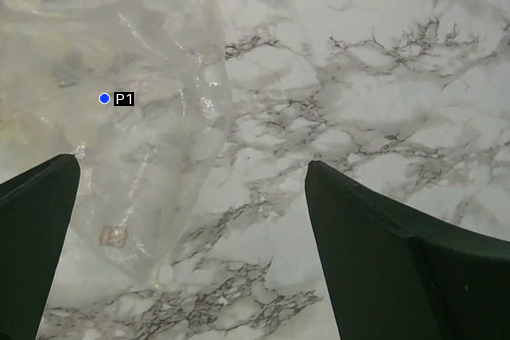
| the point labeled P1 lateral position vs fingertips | 8.7 cm to the left. |
